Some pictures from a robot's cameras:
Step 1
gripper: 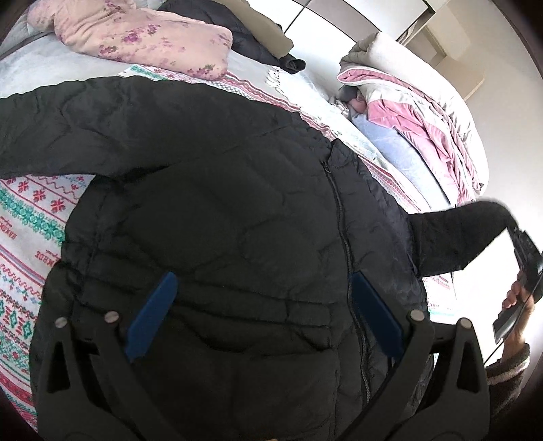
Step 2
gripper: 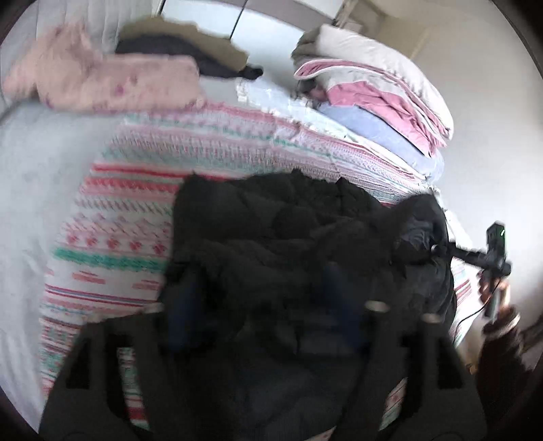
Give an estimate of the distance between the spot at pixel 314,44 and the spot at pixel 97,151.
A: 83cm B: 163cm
A
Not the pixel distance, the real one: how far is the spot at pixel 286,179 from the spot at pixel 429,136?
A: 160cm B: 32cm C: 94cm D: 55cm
C
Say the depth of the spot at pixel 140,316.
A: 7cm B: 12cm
A
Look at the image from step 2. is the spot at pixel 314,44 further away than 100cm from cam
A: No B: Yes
A
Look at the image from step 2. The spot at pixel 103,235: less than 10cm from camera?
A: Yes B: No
B
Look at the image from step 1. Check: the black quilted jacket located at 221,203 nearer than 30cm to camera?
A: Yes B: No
A
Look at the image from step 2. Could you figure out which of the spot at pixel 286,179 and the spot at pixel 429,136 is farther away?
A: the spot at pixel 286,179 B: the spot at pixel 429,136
B
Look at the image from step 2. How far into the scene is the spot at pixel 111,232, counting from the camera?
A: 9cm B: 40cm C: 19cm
C
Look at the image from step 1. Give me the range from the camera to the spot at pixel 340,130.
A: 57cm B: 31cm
A
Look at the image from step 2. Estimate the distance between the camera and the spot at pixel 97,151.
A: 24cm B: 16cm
A
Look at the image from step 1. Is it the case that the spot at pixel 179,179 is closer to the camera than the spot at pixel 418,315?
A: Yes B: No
B
